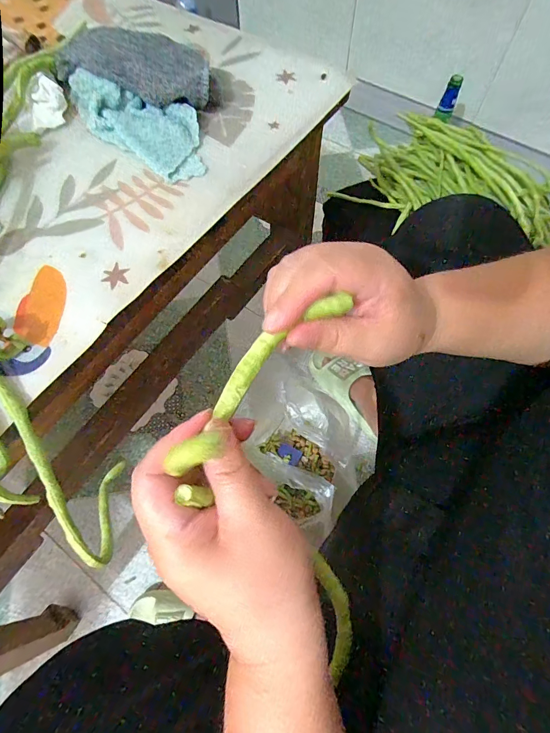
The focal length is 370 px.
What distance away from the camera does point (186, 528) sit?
162 mm

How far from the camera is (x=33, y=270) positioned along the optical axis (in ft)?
0.908

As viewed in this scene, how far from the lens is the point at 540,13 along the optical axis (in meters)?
0.690

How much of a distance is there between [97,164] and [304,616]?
1.201 feet

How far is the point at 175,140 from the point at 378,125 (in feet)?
3.310

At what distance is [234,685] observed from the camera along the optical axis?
0.541ft

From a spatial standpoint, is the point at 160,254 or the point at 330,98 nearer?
the point at 160,254

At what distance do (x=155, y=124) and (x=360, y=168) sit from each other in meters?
0.507

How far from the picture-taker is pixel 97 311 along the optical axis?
0.257 meters

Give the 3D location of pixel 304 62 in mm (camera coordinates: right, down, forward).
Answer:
(87, -894, 1086)

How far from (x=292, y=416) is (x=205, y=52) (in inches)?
16.46

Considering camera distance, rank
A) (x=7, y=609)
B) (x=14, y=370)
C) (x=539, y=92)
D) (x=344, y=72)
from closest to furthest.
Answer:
(x=14, y=370) < (x=7, y=609) < (x=539, y=92) < (x=344, y=72)

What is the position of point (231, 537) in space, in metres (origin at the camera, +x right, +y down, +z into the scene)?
(-0.019, 0.074, 0.159)

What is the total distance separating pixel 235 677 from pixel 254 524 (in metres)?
0.071

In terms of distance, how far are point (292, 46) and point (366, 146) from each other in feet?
1.135

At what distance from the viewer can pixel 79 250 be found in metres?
0.283

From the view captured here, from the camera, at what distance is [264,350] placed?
18.9 centimetres

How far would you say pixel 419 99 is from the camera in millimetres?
1004

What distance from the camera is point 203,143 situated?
327mm

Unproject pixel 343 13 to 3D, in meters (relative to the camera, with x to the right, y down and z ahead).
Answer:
(0.153, -0.788, 0.825)

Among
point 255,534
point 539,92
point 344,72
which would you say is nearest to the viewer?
point 255,534

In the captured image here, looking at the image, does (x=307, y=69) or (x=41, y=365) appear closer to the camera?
(x=41, y=365)

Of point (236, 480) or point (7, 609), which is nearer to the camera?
point (236, 480)
